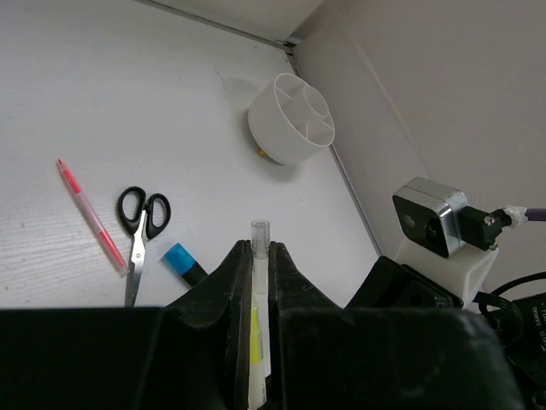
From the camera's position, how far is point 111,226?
0.381 metres

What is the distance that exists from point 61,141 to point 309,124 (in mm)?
368

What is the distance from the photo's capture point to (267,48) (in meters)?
0.785

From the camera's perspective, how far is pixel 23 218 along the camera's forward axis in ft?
1.074

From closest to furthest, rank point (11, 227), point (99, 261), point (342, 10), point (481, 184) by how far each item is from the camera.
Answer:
point (11, 227), point (99, 261), point (481, 184), point (342, 10)

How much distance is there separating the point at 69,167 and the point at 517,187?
2.373ft

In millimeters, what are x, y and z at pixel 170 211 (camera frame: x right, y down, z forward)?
(-130, 8, 431)

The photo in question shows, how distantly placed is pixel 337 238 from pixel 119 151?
42.1cm

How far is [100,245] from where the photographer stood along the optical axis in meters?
0.365

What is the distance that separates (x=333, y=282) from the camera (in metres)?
0.602

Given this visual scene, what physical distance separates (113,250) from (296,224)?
317 millimetres

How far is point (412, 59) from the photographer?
0.722m

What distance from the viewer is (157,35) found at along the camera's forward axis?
0.558 m

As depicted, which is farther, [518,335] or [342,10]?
[342,10]

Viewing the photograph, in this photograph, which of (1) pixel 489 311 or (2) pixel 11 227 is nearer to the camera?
(1) pixel 489 311

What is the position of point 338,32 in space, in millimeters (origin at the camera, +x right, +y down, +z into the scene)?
(161, -423, 833)

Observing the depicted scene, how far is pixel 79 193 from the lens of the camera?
368mm

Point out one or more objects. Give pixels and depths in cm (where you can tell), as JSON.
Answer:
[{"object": "clear-and-yellow stick", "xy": [259, 233]}, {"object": "blue-capped marker", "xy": [180, 261], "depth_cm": 40.5}, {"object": "tub", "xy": [291, 119], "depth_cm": 58.4}, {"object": "scissors", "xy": [139, 233], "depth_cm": 39.5}, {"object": "red pen", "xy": [90, 215], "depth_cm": 36.7}]
